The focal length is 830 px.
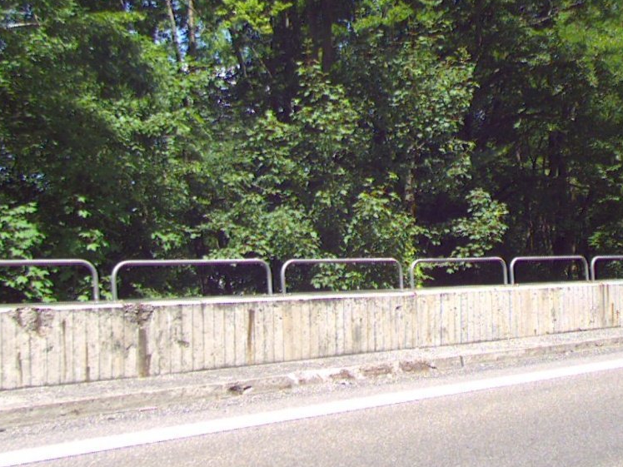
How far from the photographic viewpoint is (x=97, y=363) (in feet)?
25.2

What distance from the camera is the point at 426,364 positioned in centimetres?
940

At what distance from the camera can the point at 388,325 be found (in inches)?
394

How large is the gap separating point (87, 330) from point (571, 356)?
6095mm

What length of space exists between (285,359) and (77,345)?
7.74ft

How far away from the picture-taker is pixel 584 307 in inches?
491

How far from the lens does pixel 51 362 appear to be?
292 inches

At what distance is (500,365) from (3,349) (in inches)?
217

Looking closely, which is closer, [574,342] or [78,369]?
[78,369]

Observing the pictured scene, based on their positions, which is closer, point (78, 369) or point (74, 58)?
point (78, 369)

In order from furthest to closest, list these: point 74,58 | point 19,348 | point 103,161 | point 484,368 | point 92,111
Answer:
point 92,111 > point 103,161 > point 74,58 > point 484,368 > point 19,348

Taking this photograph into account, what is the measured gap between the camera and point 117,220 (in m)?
14.6

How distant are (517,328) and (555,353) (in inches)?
36.5

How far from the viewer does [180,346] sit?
324 inches

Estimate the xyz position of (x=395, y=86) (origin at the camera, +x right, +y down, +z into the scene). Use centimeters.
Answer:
(186, -315, 1836)

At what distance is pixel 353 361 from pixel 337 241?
9.98m

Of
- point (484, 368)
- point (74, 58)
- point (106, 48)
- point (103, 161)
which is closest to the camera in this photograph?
point (484, 368)

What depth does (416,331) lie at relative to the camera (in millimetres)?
10263

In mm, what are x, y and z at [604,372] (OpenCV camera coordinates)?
(3294, 1504, 9286)

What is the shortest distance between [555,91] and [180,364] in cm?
1779

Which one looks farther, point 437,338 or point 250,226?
point 250,226

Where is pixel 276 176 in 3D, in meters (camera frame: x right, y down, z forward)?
(-0.78, -1.21, 18.11)

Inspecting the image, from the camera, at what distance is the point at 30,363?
731cm
